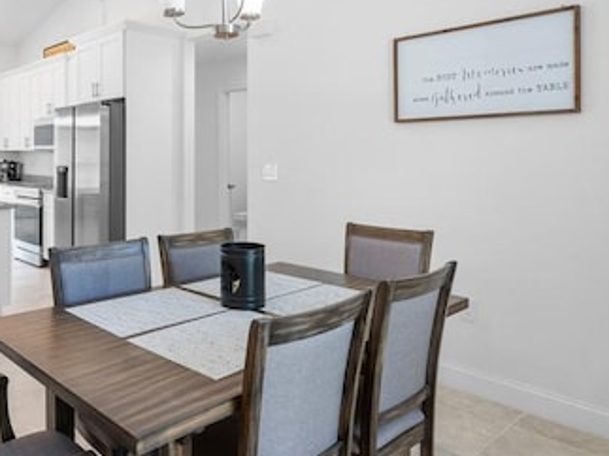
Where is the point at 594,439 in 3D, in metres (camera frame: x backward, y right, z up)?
(-2.93, 1.29, -0.96)

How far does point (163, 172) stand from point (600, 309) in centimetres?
332

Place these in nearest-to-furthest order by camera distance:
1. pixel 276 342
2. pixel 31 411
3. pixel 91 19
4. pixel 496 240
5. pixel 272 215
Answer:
pixel 276 342
pixel 31 411
pixel 496 240
pixel 272 215
pixel 91 19

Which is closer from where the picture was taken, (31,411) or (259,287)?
(259,287)

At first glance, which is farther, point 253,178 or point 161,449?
point 253,178

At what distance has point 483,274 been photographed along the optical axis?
318cm

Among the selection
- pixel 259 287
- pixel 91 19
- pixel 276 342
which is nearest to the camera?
pixel 276 342

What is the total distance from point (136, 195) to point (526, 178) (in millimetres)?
3023

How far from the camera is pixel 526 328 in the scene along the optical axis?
310 cm

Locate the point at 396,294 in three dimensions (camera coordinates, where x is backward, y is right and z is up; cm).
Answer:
(-159, 24, -18)

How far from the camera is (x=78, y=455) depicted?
1.30 meters

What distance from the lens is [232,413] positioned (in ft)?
4.13

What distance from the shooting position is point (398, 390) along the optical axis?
1802 mm

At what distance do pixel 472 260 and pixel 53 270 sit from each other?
2.26m

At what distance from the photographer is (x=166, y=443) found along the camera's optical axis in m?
1.18

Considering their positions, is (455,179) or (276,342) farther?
(455,179)

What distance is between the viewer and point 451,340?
11.0 ft

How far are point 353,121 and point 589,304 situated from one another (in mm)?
1546

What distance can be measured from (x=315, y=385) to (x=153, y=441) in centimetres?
45

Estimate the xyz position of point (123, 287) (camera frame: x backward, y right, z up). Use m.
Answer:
(-2.06, -0.74, -0.24)

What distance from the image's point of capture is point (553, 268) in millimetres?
2988

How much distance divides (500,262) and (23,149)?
565 cm

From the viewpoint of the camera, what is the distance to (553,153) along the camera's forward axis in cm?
291
